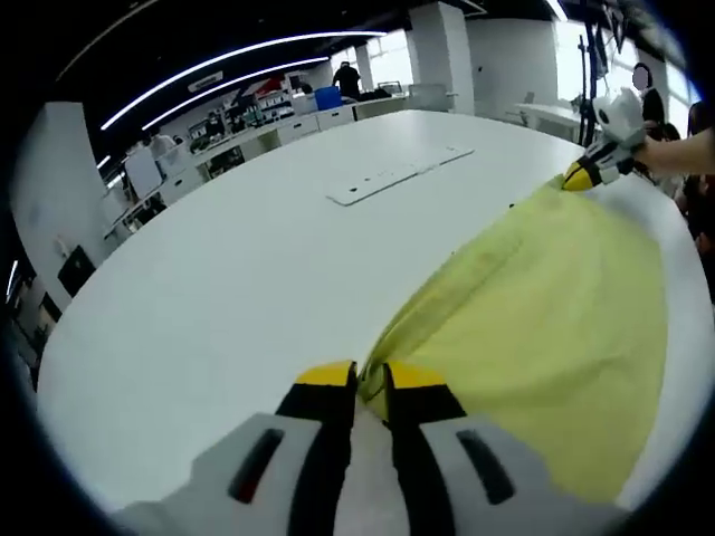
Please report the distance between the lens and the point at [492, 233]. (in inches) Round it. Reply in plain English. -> The estimated depth of the point at [492, 233] from the camera is 7 in.
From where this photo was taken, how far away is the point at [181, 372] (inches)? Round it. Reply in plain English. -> The point at [181, 372] lies at roughly 5 in from the camera.
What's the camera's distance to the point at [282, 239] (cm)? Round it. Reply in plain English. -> The range from the camera to the point at [282, 239] is 25 cm.
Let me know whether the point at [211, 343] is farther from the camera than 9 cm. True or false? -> True.
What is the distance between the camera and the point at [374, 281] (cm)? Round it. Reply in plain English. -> Along the camera's viewing axis, the point at [374, 281] is 18 cm out.
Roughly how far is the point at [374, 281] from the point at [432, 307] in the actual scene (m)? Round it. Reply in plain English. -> A string stretched from the point at [374, 281] to the point at [432, 307] would measure 0.05 m.
